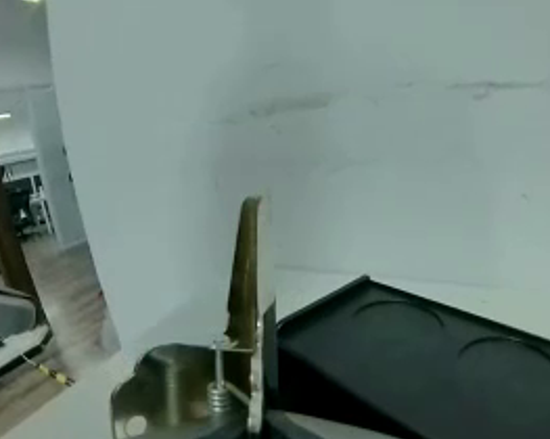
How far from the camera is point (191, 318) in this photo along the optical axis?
17.44 inches

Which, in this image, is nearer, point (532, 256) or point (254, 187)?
point (532, 256)

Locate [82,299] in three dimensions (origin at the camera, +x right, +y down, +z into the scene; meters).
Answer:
(-1.526, 0.610, 2.206)

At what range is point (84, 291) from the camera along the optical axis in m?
2.359

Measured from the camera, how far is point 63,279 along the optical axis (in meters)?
2.690

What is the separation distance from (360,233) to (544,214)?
27.5cm

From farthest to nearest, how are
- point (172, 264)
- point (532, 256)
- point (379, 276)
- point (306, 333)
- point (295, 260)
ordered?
point (172, 264) > point (295, 260) > point (379, 276) > point (532, 256) > point (306, 333)

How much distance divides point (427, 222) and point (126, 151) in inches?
25.96

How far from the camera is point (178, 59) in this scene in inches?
22.97

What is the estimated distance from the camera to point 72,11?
0.691 m

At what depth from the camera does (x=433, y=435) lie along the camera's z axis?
0.149 meters

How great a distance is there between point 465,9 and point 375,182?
10.94 inches

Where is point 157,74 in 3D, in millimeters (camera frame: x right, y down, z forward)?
(-239, -306, 615)

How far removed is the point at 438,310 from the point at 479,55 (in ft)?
1.125

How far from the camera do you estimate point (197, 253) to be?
2.246 feet

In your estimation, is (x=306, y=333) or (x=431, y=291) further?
(x=431, y=291)

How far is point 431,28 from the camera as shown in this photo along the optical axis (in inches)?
15.19

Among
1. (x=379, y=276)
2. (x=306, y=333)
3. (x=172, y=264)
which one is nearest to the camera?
(x=306, y=333)

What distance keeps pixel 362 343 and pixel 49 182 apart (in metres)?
4.834

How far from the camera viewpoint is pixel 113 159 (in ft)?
2.431

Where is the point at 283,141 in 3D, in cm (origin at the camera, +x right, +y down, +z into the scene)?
(1.4, -13.2, 52.9)

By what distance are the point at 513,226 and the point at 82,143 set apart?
3.206ft

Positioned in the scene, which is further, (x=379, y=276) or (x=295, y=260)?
(x=295, y=260)
